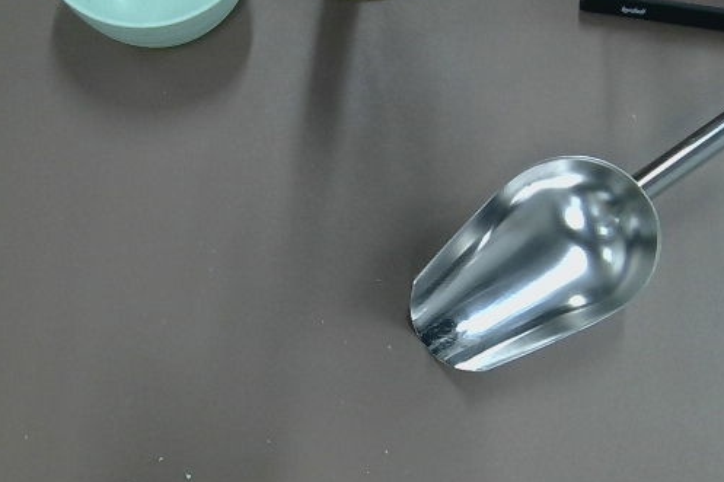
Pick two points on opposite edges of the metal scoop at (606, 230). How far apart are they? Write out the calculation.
Physical size: about 8.9 cm
Endpoints: (552, 158), (646, 283)
Size in pixels = sqrt((646 - 552)^2 + (283 - 158)^2) = 156 px
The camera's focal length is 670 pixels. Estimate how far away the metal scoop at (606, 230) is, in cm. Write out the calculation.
Depth = focal length * physical size / size in pixels = 670 * 8.9 / 156 = 38.2 cm
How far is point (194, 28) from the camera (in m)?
0.418
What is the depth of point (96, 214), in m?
0.431
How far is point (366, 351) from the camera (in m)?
0.413
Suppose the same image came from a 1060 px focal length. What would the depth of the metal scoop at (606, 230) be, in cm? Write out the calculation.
Depth = focal length * physical size / size in pixels = 1060 * 8.9 / 156 = 60.5 cm
